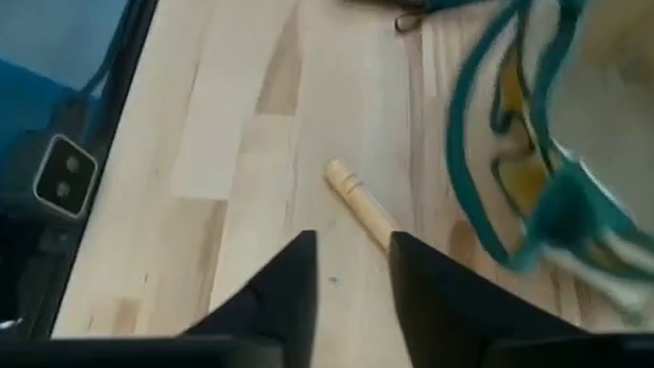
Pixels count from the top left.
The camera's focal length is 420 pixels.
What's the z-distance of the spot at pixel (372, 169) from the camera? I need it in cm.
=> 28.9 centimeters
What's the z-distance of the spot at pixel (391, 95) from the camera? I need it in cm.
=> 31.2 centimeters
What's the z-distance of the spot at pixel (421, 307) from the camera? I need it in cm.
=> 8.3 centimeters
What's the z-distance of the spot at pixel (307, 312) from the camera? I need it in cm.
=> 8.0 centimeters
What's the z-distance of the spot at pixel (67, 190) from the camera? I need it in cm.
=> 25.7 centimeters
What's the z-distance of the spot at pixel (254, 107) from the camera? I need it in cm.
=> 31.3 centimeters
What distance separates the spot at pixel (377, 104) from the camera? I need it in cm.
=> 31.0 centimeters
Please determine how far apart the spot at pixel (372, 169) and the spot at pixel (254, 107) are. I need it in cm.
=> 10.2 centimeters
